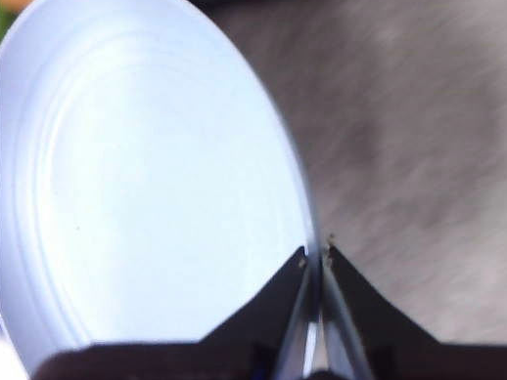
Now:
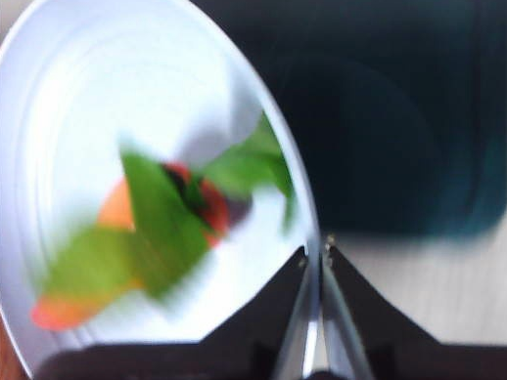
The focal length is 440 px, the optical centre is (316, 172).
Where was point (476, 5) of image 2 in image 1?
out of view
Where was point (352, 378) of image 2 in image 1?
on the gripper
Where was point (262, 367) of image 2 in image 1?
on the gripper
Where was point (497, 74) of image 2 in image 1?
out of view
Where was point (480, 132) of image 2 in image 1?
out of view
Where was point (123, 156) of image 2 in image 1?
out of view
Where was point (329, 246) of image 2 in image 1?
on the gripper
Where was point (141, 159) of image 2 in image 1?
out of view
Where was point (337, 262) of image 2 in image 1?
on the gripper
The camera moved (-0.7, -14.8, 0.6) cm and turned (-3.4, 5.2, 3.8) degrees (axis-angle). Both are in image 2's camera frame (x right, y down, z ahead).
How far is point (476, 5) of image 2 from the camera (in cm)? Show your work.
Same point in image 1: out of view, so can't triangulate
Estimated depth ≈ 18.2 cm
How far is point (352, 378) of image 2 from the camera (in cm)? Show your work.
Same point in image 1: it moves with the camera, so can't triangulate
Estimated depth ≈ 8.4 cm
